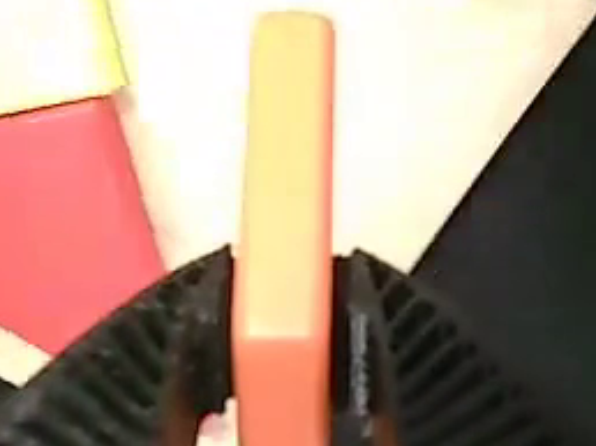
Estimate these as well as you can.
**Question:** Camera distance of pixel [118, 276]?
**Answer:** 19.5 cm from the camera.

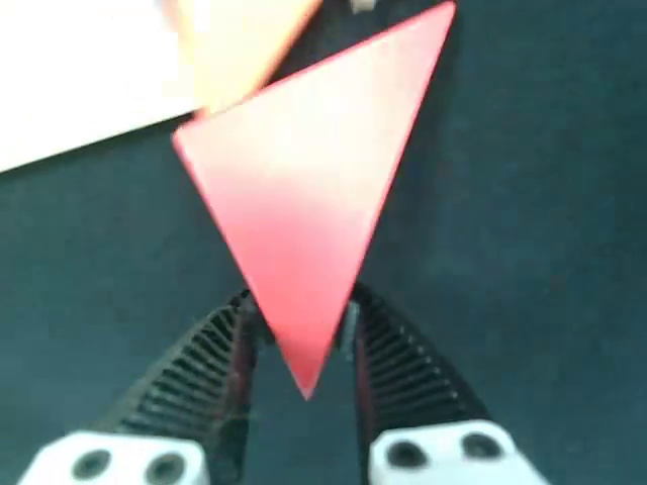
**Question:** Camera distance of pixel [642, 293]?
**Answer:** 14.7 cm from the camera.

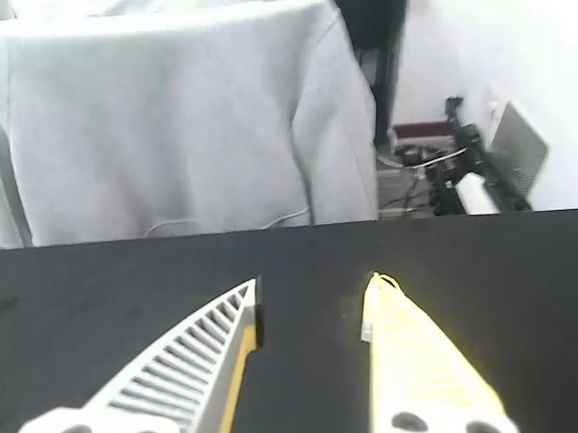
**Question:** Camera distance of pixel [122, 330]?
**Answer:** 46.1 cm from the camera.

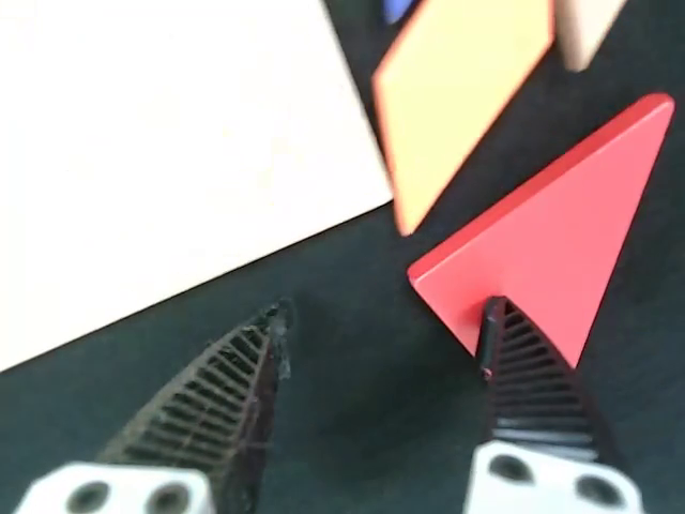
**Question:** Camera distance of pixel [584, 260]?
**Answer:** 12.5 cm from the camera.

